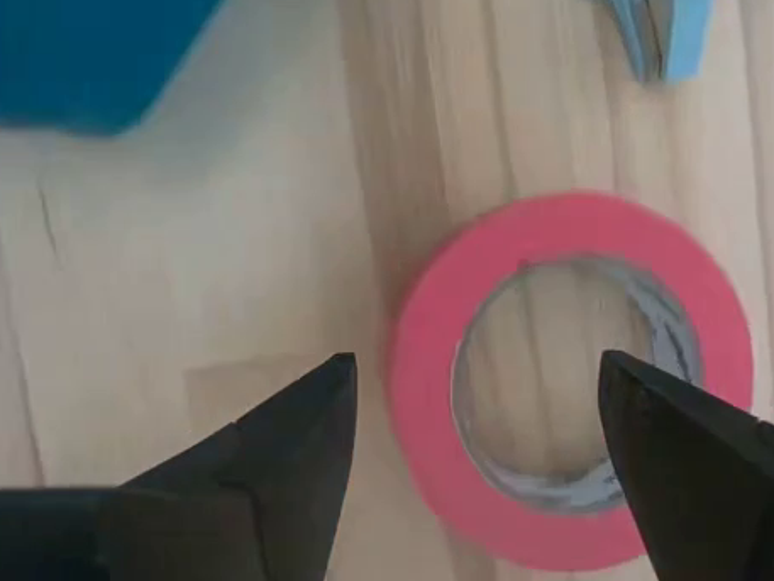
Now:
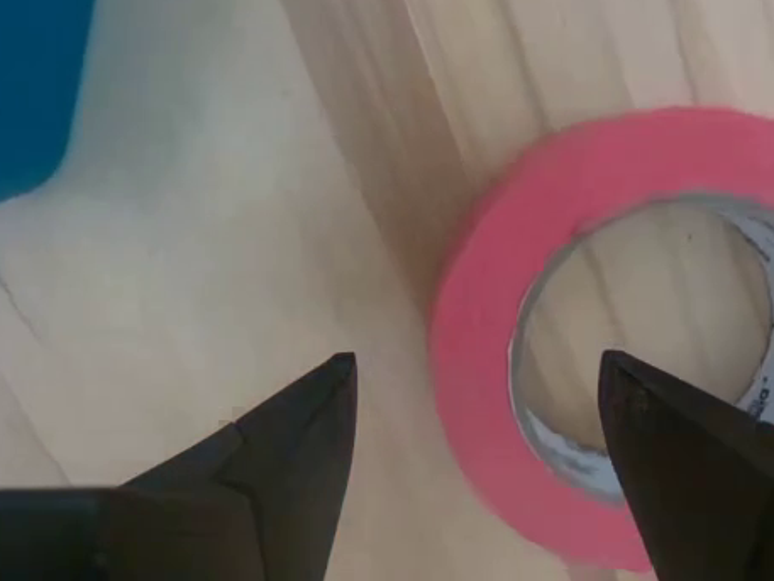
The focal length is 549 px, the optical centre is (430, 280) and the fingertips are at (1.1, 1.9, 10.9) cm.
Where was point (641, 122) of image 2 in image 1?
[581, 194]
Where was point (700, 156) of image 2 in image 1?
[617, 230]
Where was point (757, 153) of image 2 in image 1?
[655, 238]
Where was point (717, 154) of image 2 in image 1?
[628, 232]
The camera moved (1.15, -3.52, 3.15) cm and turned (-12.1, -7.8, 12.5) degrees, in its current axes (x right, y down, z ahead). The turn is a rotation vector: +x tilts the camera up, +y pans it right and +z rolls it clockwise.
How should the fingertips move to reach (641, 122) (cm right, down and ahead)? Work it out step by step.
Same point in image 1: (581, 194)
Lens distortion: small
Without the rotation = (581, 194) rotated by (12.1, 7.8, -12.5) degrees = (639, 19)
Disparity in y = 19 − 122 = -103 px
Pixels from centre = 19 − 280 = -261 px
Depth = (focal length × move down − pixels from centre × move ahead) ÷ disparity = (549 × (-3.52) − (-261) × 3.15) ÷ (-103) = (-1932.48 − (-822.15)) ÷ (-103) = -1110.33 ÷ (-103) = 10.8 cm
Right of the camera = (x − centre x) × depth ÷ focal length = (641 − 430) × 10.8 ÷ 549 = 4.2 cm
Down from the camera = (y − centre y) × depth ÷ focal length = (122 − 280) × 10.8 ÷ 549 = -3.1 cm
Offset = (right, down, depth) − fingertips = (4.2, -3.1, 10.8) − (1.1, 1.9, 10.9) = (3.1, -5.0, -0.1) cm
Is that point where the fingertips would close? no
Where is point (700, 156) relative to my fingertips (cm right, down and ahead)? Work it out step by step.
Same point in image 1: (617, 230)
Lens distortion: small
Without the rotation = (617, 230) rotated by (12.1, 7.8, -12.5) degrees = (686, 49)
Disparity in y = 49 − 156 = -107 px
Pixels from centre = 49 − 280 = -231 px
Depth = (focal length × move down − pixels from centre × move ahead) ÷ disparity = (549 × (-3.52) − (-231) × 3.15) ÷ (-107) = (-1932.48 − (-727.65)) ÷ (-107) = -1204.83 ÷ (-107) = 11.3 cm
Right of the camera = (x − centre x) × depth ÷ focal length = (700 − 430) × 11.3 ÷ 549 = 5.6 cm
Down from the camera = (y − centre y) × depth ÷ focal length = (156 − 280) × 11.3 ÷ 549 = -2.6 cm
Offset = (right, down, depth) − fingertips = (5.6, -2.6, 11.3) − (1.1, 1.9, 10.9) = (4.5, -4.5, 0.4) cm
Is that point where the fingertips would close? no
